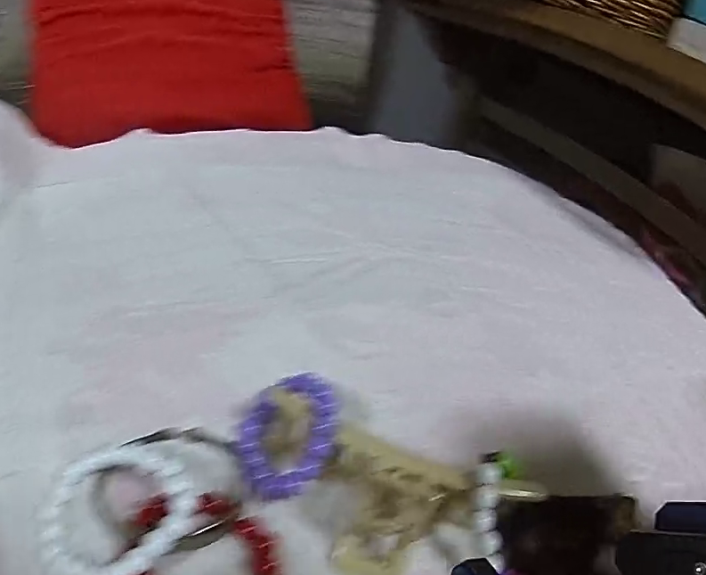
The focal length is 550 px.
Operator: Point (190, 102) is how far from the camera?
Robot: Around 701 mm.
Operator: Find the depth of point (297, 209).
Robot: Around 453 mm.
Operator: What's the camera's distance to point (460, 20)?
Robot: Around 866 mm.
